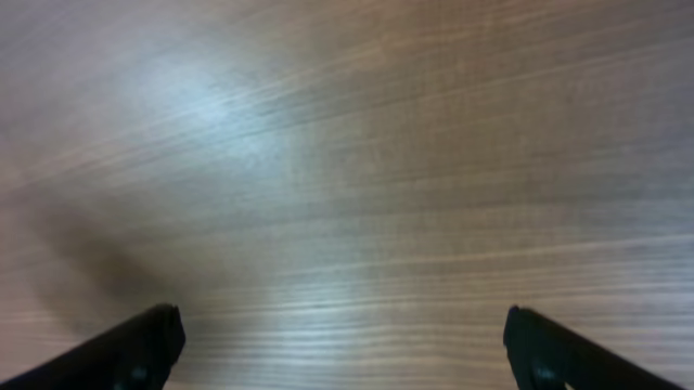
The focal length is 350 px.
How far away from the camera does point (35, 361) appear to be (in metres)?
0.409

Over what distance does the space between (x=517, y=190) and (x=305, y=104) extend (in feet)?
0.443

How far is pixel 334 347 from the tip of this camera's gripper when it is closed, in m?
0.183

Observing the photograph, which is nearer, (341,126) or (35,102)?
(341,126)

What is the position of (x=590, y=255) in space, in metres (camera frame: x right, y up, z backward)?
(0.134, -0.033, -0.189)

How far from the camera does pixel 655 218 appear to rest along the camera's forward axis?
17.5 centimetres

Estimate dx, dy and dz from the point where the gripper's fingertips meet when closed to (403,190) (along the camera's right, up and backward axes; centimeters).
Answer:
(3.7, 3.7, -12.0)

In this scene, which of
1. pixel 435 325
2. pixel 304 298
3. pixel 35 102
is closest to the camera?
pixel 435 325

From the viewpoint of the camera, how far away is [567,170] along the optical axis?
183mm

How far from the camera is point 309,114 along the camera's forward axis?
22.3 centimetres

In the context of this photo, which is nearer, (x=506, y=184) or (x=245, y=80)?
(x=506, y=184)

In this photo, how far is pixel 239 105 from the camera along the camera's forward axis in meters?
0.238

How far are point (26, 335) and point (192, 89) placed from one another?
38.3cm

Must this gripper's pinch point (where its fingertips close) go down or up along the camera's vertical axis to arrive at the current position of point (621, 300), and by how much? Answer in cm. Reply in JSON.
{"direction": "down", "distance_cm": 2.3}

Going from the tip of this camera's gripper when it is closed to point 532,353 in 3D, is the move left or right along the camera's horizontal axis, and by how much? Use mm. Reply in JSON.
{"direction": "right", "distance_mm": 45}

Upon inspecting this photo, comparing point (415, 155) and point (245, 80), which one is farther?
point (245, 80)

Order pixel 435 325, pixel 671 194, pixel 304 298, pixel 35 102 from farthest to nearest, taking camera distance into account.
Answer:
1. pixel 35 102
2. pixel 304 298
3. pixel 435 325
4. pixel 671 194

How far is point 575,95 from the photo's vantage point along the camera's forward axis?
0.570 feet

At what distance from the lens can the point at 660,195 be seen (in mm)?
172

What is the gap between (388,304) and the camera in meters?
0.237

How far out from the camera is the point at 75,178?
311mm

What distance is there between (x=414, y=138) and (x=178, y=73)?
6.81 inches

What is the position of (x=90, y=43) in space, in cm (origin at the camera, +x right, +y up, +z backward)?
(-19.5, 11.6, -26.8)

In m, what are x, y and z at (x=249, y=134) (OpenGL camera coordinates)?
(-0.064, 0.040, -0.241)

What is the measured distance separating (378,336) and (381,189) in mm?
106

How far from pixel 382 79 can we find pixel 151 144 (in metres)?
0.187

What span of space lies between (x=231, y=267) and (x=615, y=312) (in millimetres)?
251
